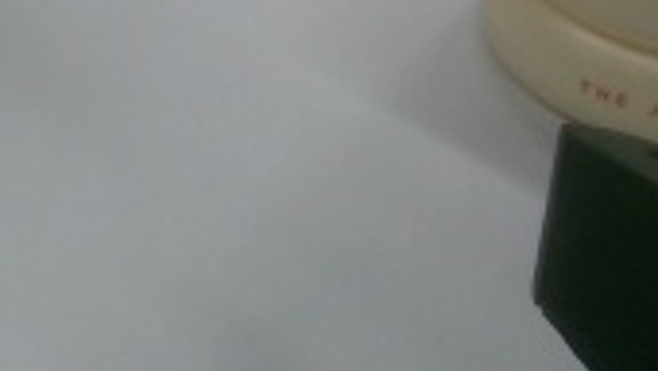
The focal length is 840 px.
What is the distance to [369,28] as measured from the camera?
278 mm

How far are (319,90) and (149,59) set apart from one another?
56mm

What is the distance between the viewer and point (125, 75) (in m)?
0.263

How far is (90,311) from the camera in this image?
0.693ft

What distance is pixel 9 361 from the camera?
0.661ft

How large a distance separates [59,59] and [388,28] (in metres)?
0.108

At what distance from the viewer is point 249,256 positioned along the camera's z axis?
8.80 inches

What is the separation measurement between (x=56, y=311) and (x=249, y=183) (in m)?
0.064

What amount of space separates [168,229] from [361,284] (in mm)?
53

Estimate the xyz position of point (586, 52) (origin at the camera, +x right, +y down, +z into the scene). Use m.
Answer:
(0.063, -0.035, 0.230)

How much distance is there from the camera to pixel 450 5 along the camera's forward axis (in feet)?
0.940

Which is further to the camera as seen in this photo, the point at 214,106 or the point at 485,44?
the point at 485,44

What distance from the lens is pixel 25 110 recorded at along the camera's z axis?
0.825 feet

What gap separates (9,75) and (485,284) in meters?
0.158

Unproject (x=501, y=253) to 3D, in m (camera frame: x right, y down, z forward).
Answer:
(0.041, 0.016, 0.228)

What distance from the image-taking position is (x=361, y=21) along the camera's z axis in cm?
28.1

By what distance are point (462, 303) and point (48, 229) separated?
10.9 cm

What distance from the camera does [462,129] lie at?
0.253 m

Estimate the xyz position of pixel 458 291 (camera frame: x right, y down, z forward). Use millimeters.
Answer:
(30, 25, 221)
